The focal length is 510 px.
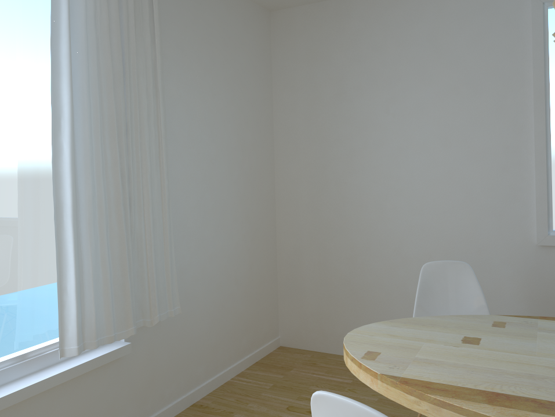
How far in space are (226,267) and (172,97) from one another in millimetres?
1214

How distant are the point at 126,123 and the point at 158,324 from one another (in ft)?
3.73

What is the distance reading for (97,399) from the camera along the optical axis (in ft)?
8.35

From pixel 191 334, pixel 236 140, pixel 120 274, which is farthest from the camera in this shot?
pixel 236 140

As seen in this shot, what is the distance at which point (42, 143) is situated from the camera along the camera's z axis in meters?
2.34

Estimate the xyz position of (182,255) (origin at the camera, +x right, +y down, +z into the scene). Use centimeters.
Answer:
(-57, 28, 311)

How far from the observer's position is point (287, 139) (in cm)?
407

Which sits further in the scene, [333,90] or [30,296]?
[333,90]

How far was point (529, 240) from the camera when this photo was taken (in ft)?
10.9

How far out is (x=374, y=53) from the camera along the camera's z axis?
369cm

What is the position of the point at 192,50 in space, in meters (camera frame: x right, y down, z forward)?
(-0.53, -0.99, 3.17)

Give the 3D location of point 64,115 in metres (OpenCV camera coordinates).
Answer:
(-0.95, -0.41, 2.27)

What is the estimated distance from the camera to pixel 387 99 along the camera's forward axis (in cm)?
367

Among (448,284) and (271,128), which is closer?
(448,284)

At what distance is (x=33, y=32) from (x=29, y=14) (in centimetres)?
8

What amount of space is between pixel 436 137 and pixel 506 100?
498 mm

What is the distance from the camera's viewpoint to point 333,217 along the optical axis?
393 centimetres

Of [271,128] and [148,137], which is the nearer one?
[148,137]

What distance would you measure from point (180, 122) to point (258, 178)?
100 centimetres

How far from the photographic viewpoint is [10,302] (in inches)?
87.6

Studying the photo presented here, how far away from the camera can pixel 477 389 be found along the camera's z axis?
157 centimetres

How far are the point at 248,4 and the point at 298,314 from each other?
7.93 ft

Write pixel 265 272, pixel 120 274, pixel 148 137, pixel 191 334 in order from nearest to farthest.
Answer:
1. pixel 120 274
2. pixel 148 137
3. pixel 191 334
4. pixel 265 272
